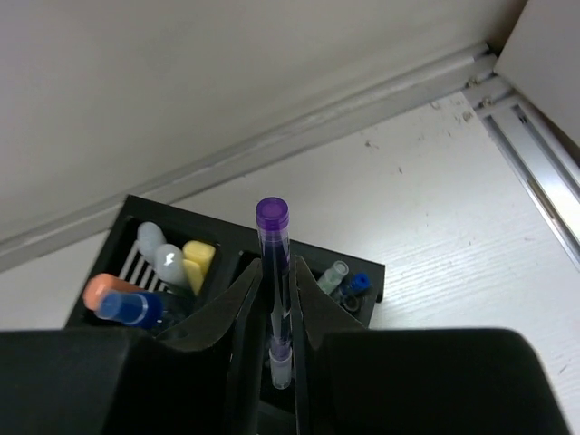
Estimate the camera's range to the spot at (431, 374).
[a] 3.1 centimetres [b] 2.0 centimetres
a
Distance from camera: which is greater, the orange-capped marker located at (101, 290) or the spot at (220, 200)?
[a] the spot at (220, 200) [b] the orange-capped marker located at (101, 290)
a
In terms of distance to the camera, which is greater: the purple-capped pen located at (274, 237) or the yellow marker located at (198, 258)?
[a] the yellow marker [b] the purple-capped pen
a
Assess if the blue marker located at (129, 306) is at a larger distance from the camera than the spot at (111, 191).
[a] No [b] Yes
a
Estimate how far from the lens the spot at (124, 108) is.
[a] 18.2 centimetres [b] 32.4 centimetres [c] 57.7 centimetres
b
